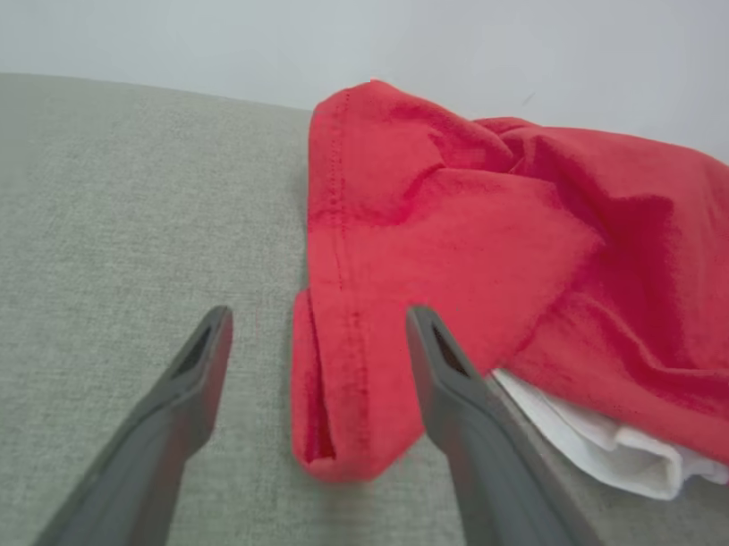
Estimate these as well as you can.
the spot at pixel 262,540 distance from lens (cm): 11.6
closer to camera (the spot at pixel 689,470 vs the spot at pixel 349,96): spot at pixel 689,470
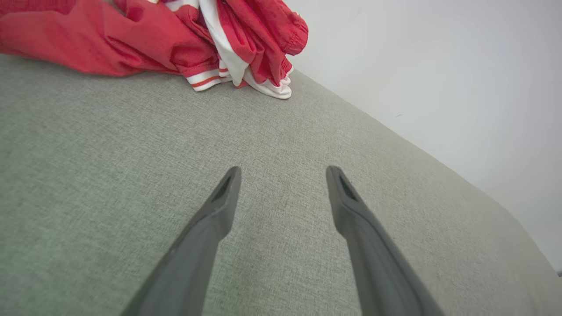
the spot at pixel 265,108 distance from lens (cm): 23.6
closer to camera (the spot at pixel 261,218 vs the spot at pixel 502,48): spot at pixel 261,218
